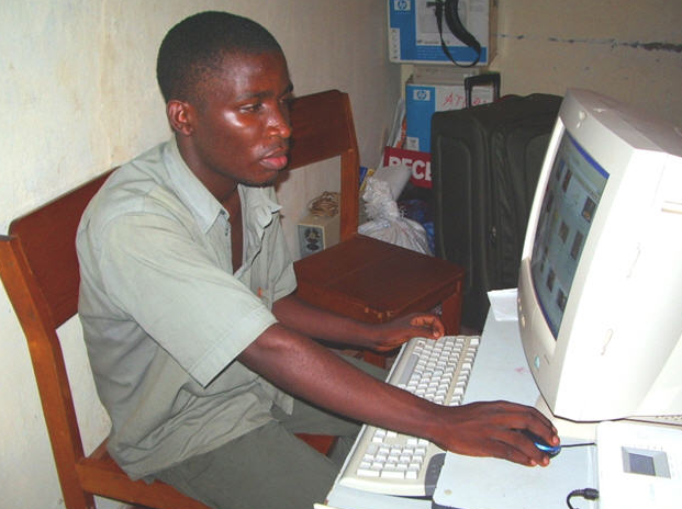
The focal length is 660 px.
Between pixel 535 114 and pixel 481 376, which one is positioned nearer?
pixel 481 376

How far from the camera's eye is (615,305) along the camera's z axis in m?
0.82

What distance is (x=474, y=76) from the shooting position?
3.21 metres

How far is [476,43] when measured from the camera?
313cm

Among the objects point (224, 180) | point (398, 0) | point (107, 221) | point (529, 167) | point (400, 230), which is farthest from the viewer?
point (398, 0)

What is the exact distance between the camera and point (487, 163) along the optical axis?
211 centimetres

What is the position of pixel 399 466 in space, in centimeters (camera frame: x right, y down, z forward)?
(9, 31, 97)

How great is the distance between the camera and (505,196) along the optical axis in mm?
2111

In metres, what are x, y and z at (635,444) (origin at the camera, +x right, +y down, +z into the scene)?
(0.38, 0.24, 0.85)

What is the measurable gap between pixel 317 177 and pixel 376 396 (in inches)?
66.0

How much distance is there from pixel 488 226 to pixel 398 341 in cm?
90

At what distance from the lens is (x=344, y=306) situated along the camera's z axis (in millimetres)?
1905

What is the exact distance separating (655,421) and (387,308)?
37.4 inches

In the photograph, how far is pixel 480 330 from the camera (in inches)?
95.6

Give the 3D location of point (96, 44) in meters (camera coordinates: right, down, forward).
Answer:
(-0.50, -0.43, 1.35)

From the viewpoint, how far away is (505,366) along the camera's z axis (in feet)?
3.87

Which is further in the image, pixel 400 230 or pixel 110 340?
pixel 400 230

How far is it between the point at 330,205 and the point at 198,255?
1.51 m

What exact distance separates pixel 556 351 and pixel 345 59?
2.08m

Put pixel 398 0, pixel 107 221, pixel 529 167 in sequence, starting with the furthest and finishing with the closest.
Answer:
pixel 398 0 → pixel 529 167 → pixel 107 221

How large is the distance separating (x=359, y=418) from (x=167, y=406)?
0.36 metres

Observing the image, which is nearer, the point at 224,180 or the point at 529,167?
the point at 224,180

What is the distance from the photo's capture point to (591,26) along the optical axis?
10.9 ft
